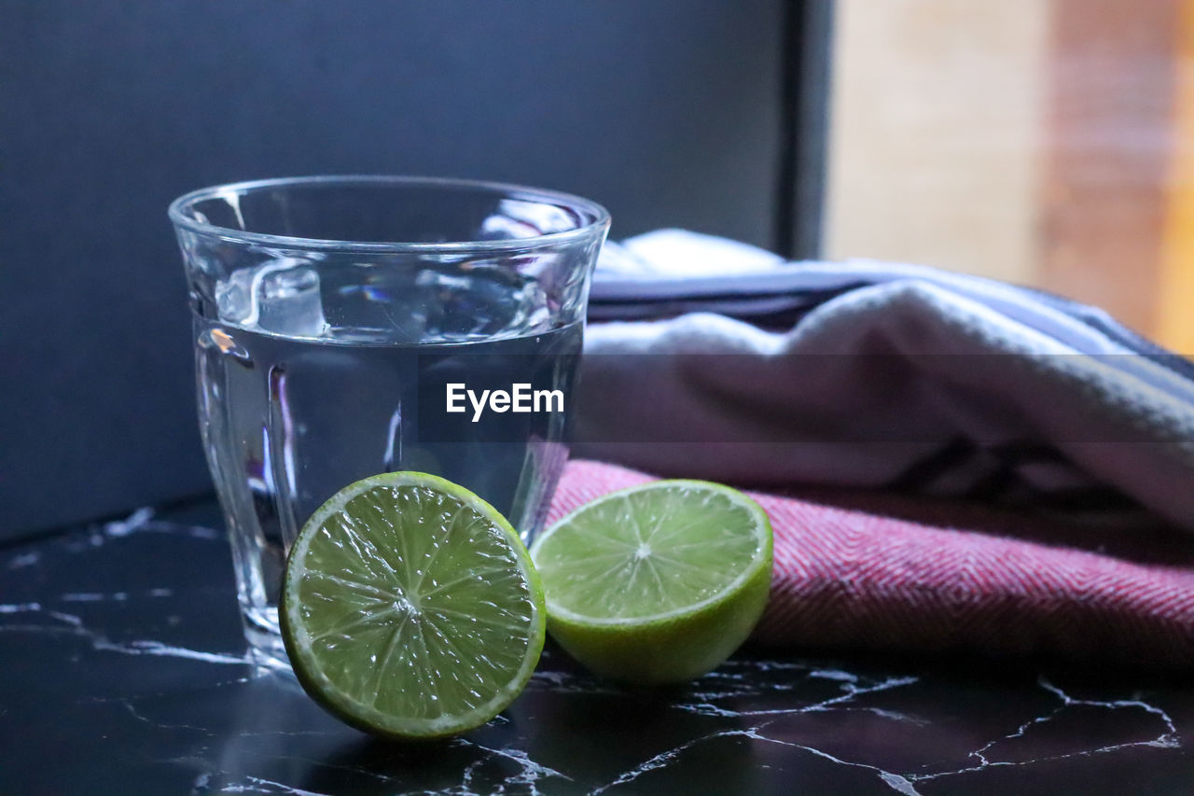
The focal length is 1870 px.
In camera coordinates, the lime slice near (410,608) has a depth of 336 mm.
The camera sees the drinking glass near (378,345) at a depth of 358 mm.
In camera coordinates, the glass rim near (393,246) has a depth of 342 mm.
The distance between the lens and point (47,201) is 426 mm.
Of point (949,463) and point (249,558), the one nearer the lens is point (249,558).
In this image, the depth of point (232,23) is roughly 454 mm.
